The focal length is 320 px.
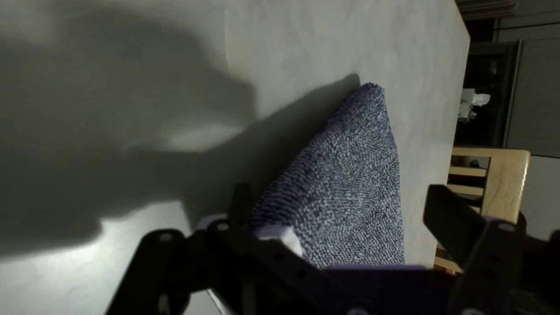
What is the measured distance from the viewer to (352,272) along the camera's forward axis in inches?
3.73

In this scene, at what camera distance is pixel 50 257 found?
120mm

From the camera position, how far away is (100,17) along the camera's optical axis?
4.76 inches

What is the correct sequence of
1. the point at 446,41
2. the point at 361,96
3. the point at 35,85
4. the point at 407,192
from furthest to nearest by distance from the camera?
1. the point at 446,41
2. the point at 407,192
3. the point at 361,96
4. the point at 35,85

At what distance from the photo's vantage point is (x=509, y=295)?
0.251ft

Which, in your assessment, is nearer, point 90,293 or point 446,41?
point 90,293

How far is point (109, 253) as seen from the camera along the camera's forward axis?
0.137 m

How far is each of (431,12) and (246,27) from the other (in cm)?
38.7

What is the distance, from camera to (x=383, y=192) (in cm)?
28.7

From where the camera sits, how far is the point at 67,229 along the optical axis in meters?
0.123

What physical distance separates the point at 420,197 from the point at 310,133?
401 mm

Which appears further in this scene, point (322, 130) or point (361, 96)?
point (361, 96)

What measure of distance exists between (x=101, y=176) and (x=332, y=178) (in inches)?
5.31

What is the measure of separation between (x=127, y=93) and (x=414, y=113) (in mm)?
419

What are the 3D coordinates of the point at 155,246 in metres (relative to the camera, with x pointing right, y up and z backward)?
(-0.040, -0.028, -0.102)

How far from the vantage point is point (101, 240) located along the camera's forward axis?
13.4 centimetres

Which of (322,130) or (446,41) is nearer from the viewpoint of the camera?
(322,130)

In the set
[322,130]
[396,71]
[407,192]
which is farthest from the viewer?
[407,192]

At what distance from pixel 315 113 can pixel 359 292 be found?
180 millimetres

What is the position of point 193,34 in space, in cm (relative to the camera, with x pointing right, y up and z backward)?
(-4.2, 6.0, -15.3)

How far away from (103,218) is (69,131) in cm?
3.8

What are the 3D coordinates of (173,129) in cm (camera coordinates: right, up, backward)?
(-5.1, 1.4, -15.2)

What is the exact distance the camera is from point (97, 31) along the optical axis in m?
0.121
